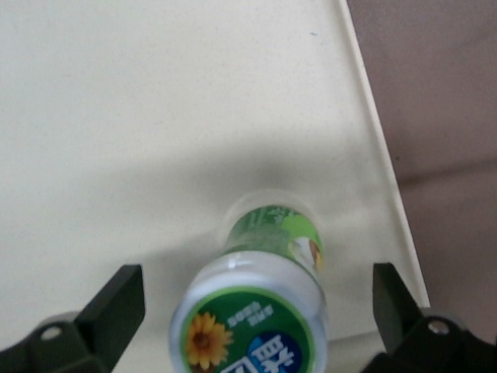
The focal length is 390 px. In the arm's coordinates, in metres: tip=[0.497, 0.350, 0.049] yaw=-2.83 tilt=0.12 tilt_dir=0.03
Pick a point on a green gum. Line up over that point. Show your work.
Green gum: at (262, 295)
Going straight down, the gripper lands at: (261, 267)
Gap right in the image ≈ 0.005 m
Gap up in the image ≈ 0.003 m
Image right, in the arm's axes = (cos(yaw), sin(yaw)) = (cos(-2.83), sin(-2.83)) = (-0.952, -0.307)
Image up, in the arm's axes = (-sin(yaw), cos(yaw)) = (0.307, -0.952)
Move = gap right · image right + gap up · image up = 0.005 · (-0.952, -0.307) + 0.003 · (0.307, -0.952) = (-0.004, -0.004) m
Target = tip + move = (0.497, 0.350) + (-0.004, -0.004) = (0.493, 0.346) m
Distance to move = √((-0.004)² + (-0.004)²) = 0.006 m
Lined up already (within 0.02 m)? 0.006 < 0.02, so yes
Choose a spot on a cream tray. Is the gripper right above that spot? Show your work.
Cream tray: at (110, 72)
Going straight down, the gripper lands at: (261, 267)
Gap right in the image ≈ -0.091 m
Gap up in the image ≈ 0.083 m
Image right, in the arm's axes = (cos(yaw), sin(yaw)) = (cos(-2.83), sin(-2.83)) = (-0.952, -0.307)
Image up, in the arm's axes = (-sin(yaw), cos(yaw)) = (0.307, -0.952)
Move = gap right · image right + gap up · image up = -0.091 · (-0.952, -0.307) + 0.083 · (0.307, -0.952) = (0.112, -0.051) m
Target = tip + move = (0.497, 0.350) + (0.112, -0.051) = (0.609, 0.299) m
Distance to move = √(0.112² + (-0.051)²) = 0.123 m
Lined up (within 0.02 m)? 0.123 ≥ 0.02, so no
